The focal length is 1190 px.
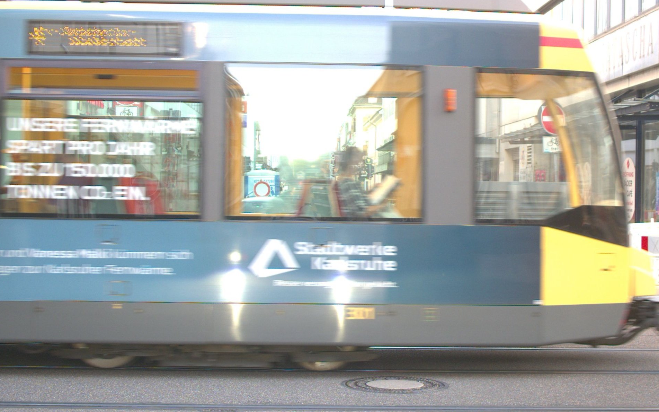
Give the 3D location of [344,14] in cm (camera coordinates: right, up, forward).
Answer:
(12, 152, 951)

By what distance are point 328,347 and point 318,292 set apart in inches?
17.4

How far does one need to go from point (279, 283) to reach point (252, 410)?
4.61 feet

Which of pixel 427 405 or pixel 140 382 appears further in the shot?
pixel 140 382

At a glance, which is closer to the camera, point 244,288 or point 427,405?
point 427,405

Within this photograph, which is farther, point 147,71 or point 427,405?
point 147,71

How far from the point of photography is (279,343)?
9425 millimetres

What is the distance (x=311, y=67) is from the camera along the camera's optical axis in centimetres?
946

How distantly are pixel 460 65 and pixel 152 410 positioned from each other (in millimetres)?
3650

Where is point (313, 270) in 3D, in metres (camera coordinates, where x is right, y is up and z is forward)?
(-0.13, -0.51, 9.47)

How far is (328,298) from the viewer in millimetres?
9493

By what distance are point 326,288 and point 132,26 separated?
2.60m

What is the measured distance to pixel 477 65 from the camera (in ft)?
31.4

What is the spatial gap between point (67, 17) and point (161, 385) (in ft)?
9.82

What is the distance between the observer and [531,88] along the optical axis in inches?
463

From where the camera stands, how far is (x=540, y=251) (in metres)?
9.62

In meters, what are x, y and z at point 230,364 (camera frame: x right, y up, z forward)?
(-0.83, -1.32, 9.93)

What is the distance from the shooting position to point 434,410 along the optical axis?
27.7 feet

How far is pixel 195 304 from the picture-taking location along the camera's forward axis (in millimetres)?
9446

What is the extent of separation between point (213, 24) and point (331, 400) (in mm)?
3114

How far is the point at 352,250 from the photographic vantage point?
947cm
